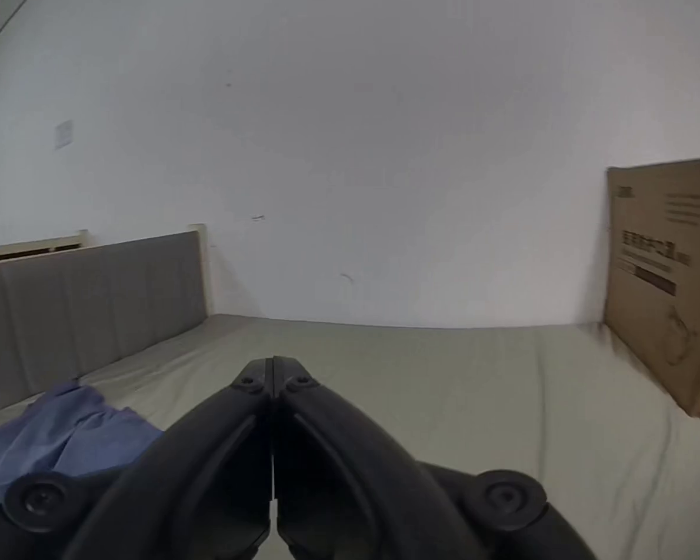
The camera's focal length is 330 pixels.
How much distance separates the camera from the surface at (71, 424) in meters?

0.485 m

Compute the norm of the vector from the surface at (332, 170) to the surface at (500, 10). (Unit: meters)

0.849 m

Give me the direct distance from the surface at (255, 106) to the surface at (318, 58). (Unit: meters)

0.307 m

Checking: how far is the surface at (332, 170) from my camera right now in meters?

1.108 m

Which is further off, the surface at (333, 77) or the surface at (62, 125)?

the surface at (62, 125)

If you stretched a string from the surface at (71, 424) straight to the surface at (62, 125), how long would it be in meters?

1.982 m

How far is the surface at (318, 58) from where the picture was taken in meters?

1.011 m

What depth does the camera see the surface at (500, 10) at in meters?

0.830 m

